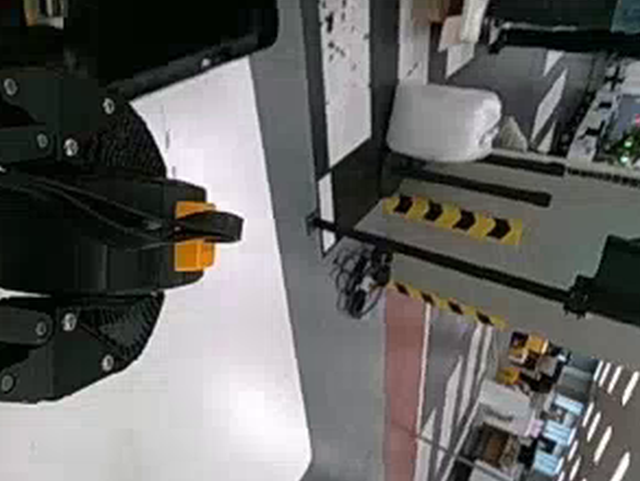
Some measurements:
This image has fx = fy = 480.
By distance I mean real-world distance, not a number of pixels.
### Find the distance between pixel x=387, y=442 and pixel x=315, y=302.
2.68 metres

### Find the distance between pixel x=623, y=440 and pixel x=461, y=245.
6.82 metres

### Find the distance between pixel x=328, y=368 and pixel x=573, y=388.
9.24 metres

